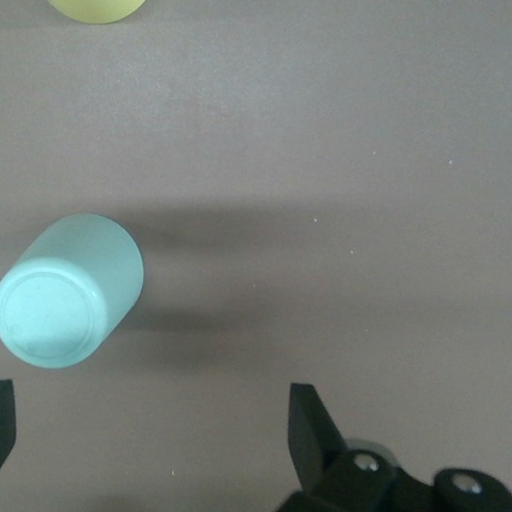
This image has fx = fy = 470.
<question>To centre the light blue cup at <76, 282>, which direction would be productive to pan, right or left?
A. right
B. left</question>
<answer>B</answer>
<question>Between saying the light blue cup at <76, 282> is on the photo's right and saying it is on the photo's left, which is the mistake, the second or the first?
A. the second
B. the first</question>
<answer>B</answer>
